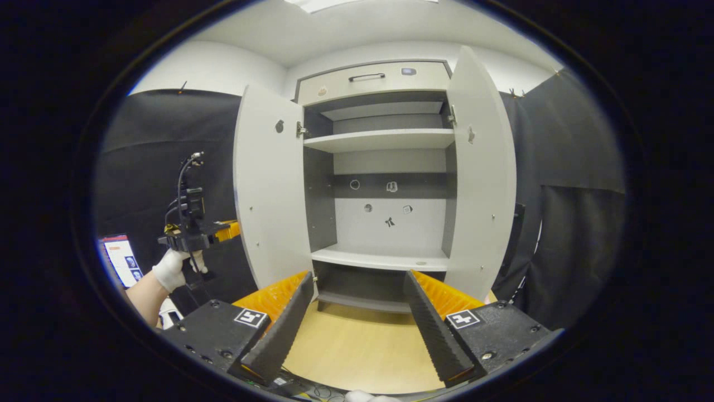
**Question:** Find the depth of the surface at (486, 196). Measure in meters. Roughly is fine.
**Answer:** Estimated at 0.26 meters.

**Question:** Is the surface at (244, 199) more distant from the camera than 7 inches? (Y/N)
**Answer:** Y.

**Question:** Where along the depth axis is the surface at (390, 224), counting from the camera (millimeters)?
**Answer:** Roughly 898 millimeters.

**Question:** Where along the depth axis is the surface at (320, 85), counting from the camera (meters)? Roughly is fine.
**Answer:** 0.50 meters, roughly.

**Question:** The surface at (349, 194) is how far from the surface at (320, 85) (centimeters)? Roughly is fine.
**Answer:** The distance is about 61 centimeters.

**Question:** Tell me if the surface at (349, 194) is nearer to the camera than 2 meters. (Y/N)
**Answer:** Y.

